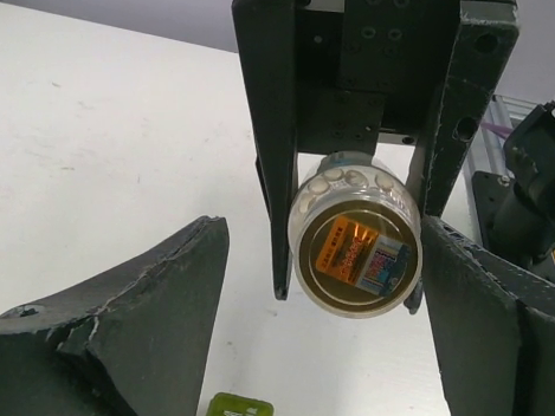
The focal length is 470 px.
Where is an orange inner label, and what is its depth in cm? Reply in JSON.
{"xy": [349, 242], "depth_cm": 14.0}
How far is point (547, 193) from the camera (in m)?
0.39
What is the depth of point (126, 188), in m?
0.45
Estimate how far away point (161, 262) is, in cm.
10.1
